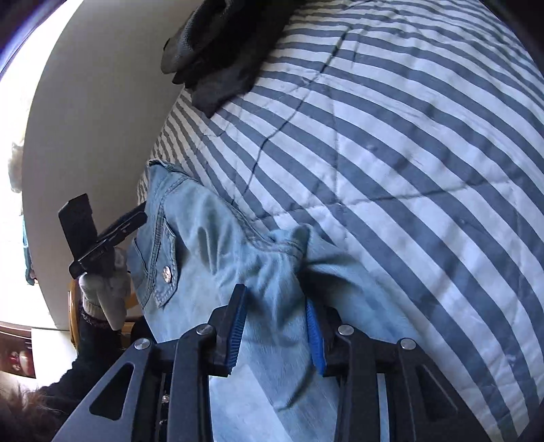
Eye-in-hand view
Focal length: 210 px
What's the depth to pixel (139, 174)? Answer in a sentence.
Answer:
The z-distance from the camera to pixel (139, 174) is 0.501 meters.
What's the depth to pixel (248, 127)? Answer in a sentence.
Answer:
The z-distance from the camera to pixel (248, 127) is 0.171 meters.
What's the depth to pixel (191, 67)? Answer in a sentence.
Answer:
The z-distance from the camera to pixel (191, 67) is 0.213 meters.
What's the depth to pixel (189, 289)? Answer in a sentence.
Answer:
The z-distance from the camera to pixel (189, 289) is 0.187 meters.
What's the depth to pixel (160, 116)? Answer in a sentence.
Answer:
The z-distance from the camera to pixel (160, 116) is 0.423 meters.
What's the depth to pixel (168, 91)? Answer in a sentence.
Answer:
The z-distance from the camera to pixel (168, 91) is 0.384 meters.
